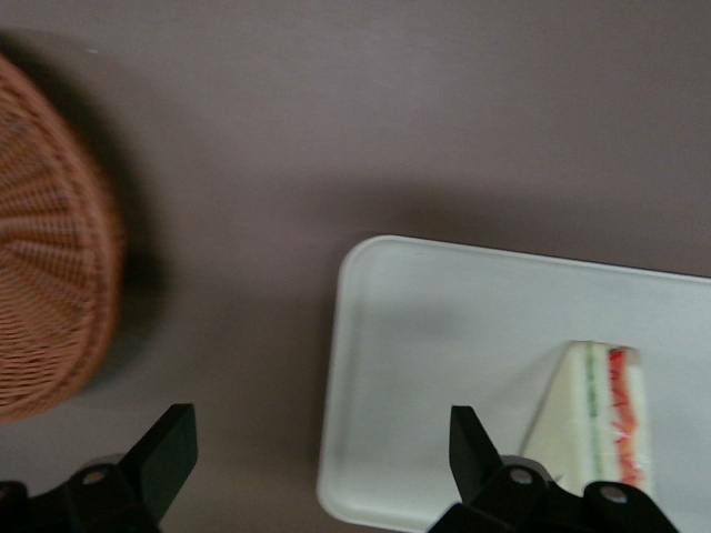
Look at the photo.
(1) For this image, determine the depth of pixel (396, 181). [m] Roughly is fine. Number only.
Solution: 0.30
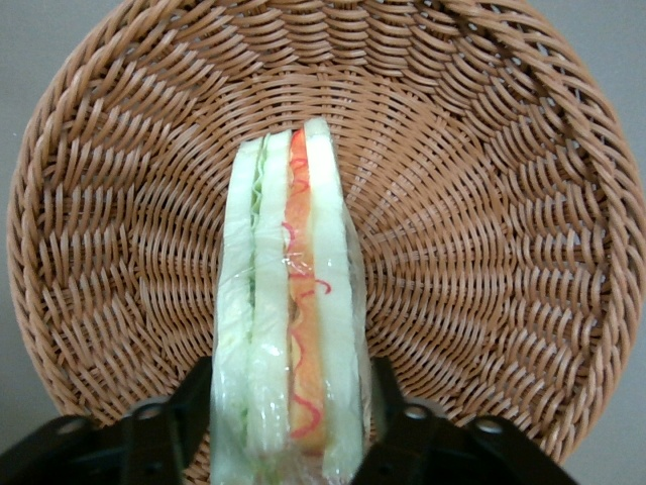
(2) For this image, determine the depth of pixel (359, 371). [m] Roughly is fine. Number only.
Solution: 0.13
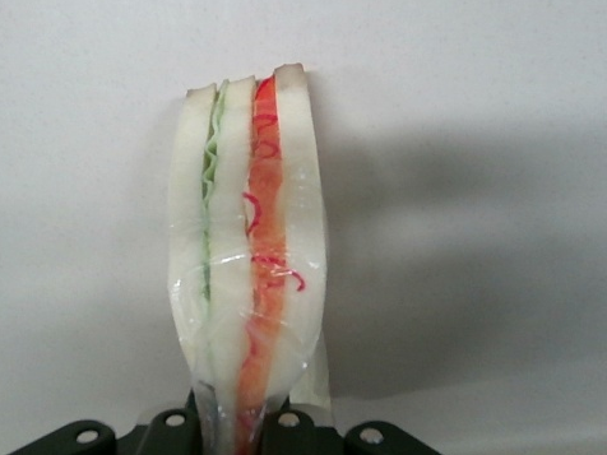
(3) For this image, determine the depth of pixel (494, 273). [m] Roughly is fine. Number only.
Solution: 0.22
